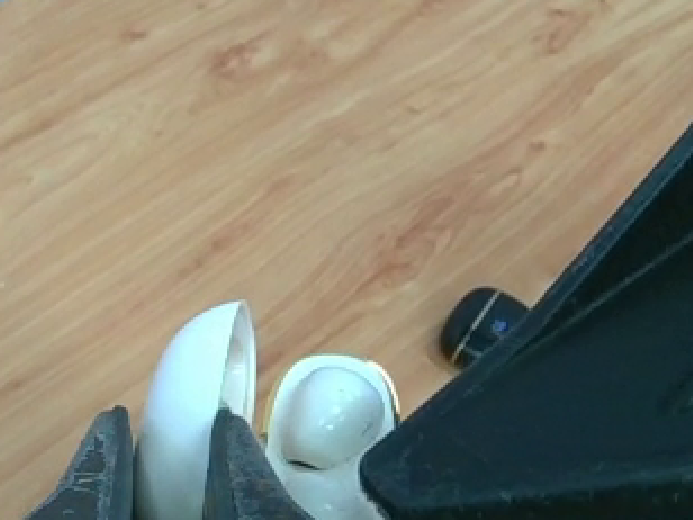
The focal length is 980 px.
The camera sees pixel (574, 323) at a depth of 126 millimeters.
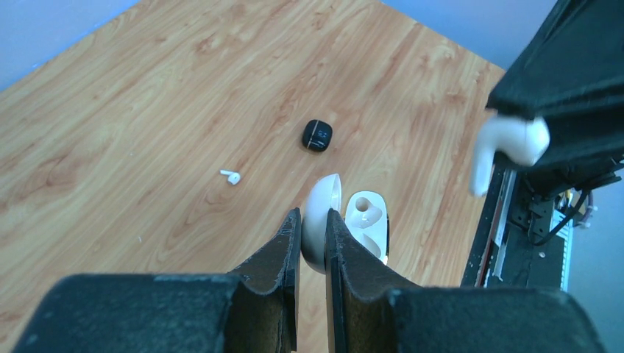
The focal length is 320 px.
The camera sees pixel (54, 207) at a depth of 395 millimeters.
